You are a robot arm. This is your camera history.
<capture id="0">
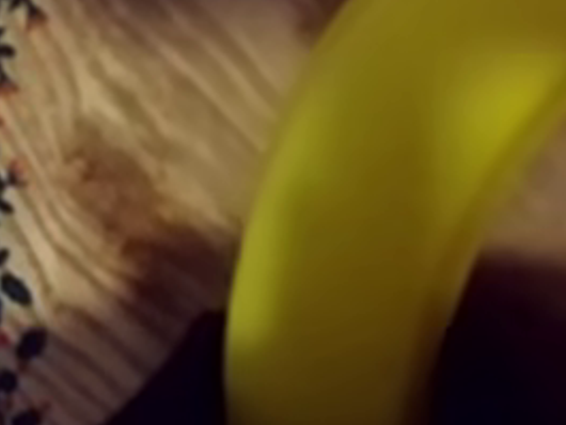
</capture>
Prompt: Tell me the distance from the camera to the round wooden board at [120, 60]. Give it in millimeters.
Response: 140

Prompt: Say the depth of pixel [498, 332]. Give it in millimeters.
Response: 131

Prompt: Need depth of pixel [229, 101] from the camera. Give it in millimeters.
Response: 138

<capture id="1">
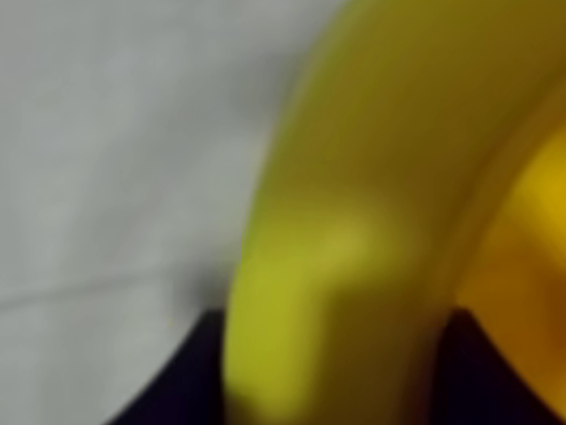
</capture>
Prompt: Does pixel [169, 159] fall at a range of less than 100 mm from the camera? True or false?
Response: False.

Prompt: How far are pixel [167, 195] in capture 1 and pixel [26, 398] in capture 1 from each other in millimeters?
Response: 105

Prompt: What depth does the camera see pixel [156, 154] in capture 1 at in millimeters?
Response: 325

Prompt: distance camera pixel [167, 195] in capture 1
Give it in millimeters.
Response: 323

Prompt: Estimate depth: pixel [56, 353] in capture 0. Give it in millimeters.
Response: 148

